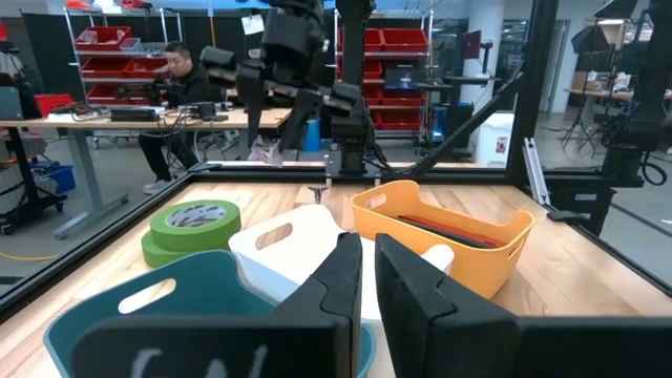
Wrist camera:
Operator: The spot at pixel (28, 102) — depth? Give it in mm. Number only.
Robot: 2072
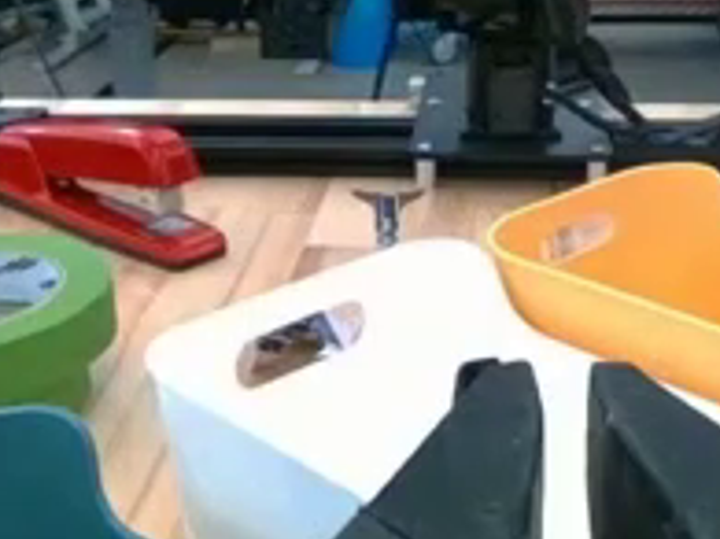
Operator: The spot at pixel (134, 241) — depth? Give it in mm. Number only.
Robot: 662
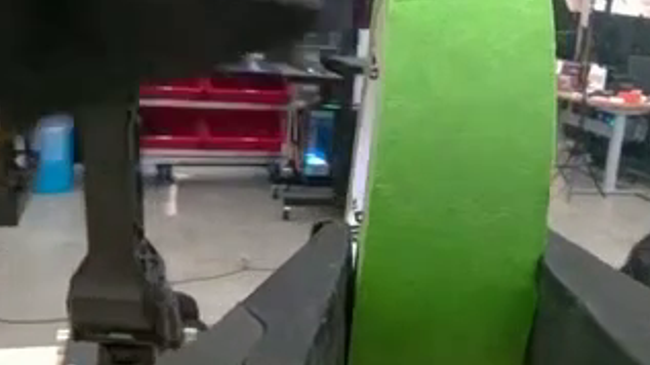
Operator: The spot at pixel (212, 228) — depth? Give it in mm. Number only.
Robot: 3741
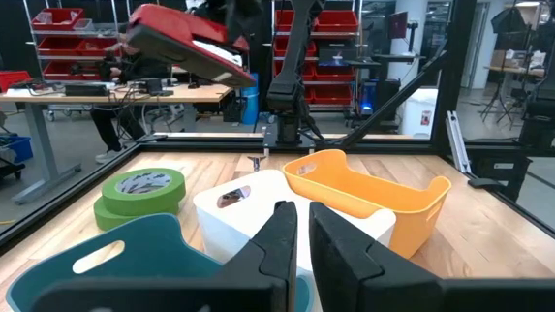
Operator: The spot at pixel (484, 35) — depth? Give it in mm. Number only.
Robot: 4165
